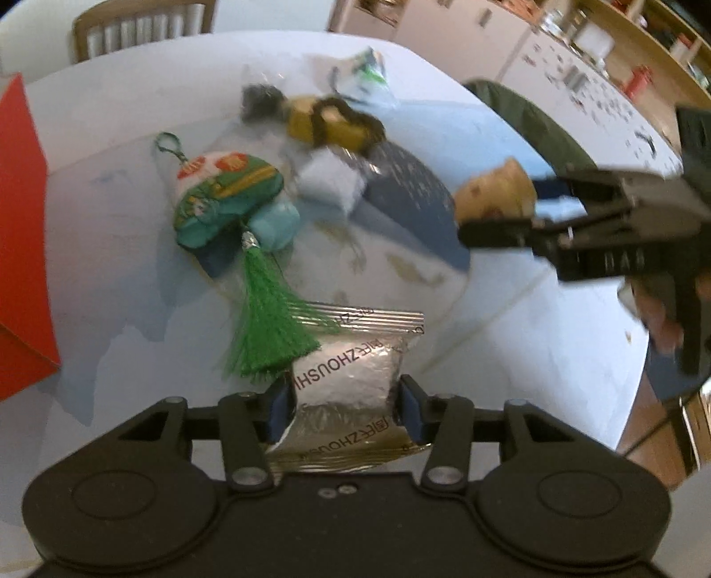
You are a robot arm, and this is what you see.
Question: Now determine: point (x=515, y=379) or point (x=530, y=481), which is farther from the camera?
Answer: point (x=515, y=379)

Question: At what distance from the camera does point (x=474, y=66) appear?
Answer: 66.9 in

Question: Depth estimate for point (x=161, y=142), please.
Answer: 9.3 in

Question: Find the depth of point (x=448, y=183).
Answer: 13.1 in

